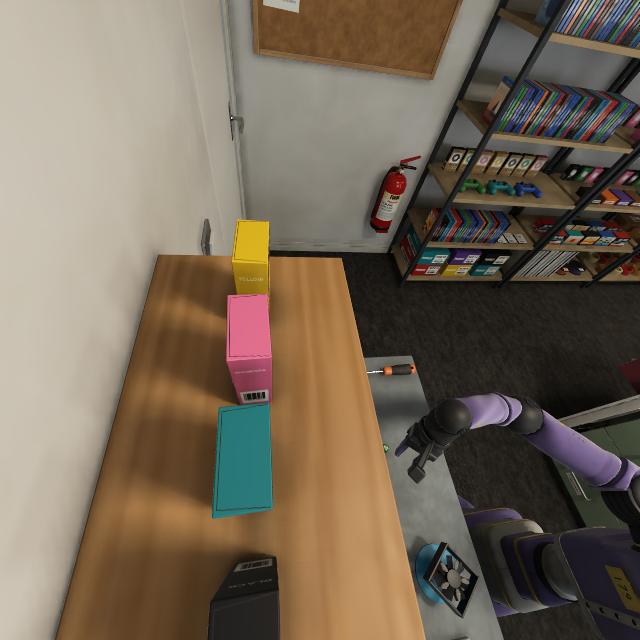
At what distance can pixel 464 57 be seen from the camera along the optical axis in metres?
1.402

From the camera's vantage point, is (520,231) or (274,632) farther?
(520,231)

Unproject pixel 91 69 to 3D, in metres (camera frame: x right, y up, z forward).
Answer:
(-0.184, 0.202, 0.226)

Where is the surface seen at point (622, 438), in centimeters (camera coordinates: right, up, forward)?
(137.1, -53.7, 127.1)

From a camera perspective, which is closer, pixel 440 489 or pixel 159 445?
pixel 159 445

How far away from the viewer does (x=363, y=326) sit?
78.86 inches

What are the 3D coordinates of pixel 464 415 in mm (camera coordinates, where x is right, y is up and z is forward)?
(262, -173, 508)

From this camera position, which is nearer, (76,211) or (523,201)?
(76,211)

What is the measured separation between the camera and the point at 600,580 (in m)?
0.588

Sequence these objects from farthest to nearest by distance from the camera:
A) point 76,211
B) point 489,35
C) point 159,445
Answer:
point 489,35 > point 159,445 > point 76,211

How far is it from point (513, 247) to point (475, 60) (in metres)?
1.161

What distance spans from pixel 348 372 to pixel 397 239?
2.287 metres

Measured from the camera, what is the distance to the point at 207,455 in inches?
9.42

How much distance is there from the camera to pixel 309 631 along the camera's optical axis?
19.0 cm

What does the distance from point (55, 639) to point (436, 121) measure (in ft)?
7.097

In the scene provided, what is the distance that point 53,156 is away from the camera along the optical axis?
0.183 metres

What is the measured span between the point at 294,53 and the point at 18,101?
1594 mm

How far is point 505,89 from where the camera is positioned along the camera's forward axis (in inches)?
49.87

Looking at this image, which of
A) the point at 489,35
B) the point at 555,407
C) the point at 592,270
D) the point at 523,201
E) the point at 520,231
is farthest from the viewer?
the point at 592,270

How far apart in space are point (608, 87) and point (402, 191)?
1.227 metres

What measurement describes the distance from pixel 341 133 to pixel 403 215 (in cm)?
78.0

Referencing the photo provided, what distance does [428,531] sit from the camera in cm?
66.2

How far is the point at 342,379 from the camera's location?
0.967 feet
